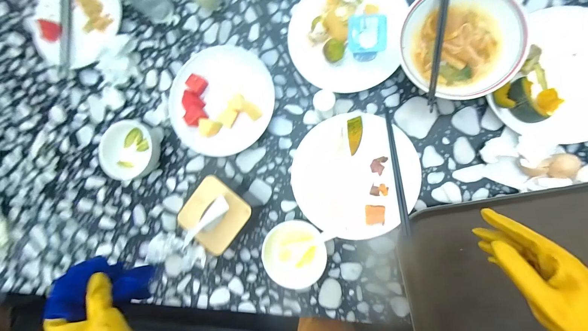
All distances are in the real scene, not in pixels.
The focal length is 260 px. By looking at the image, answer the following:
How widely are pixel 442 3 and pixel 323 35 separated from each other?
0.649 feet

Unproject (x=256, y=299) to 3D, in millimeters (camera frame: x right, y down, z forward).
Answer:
(-74, 268, 515)

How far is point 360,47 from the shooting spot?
1.426 feet

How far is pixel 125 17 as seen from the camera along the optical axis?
595 millimetres

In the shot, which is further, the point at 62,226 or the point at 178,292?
the point at 62,226

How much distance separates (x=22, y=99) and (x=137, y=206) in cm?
41.4

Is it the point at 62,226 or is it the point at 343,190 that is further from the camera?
the point at 62,226

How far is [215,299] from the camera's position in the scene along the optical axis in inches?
20.80

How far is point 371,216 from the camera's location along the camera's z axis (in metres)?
0.469

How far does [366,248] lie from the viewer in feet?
1.604

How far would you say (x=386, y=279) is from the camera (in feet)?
1.560

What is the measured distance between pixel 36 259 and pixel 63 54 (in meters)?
0.479

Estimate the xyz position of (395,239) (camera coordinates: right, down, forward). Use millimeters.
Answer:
(186, 135, 470)

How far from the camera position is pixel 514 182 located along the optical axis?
451 mm

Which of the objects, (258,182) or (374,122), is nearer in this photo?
(374,122)

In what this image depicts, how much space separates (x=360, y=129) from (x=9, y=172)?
2.715ft

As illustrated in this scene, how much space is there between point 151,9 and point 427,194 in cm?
66.7

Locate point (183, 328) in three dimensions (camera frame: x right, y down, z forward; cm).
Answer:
(-33.2, 49.2, 77.7)

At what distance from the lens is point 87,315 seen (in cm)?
33.4

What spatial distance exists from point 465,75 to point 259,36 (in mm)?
396

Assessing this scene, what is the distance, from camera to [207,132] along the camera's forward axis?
1.725ft
